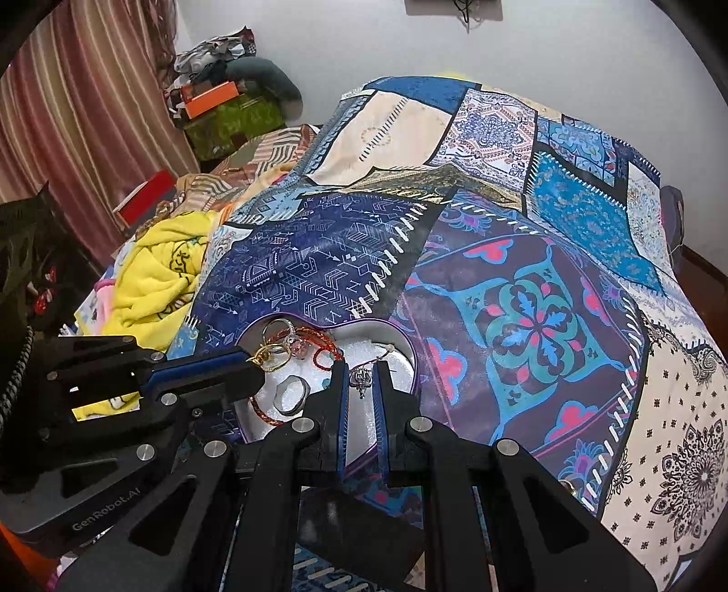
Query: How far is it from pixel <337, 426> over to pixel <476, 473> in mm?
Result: 44
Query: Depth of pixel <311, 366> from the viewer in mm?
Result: 147
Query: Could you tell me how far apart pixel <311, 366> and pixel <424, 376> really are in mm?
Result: 66
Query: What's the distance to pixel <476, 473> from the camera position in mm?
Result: 63
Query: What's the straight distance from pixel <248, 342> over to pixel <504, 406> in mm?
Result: 153
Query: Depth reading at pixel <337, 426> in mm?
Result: 80
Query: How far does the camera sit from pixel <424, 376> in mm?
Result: 159
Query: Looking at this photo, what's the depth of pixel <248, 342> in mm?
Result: 153
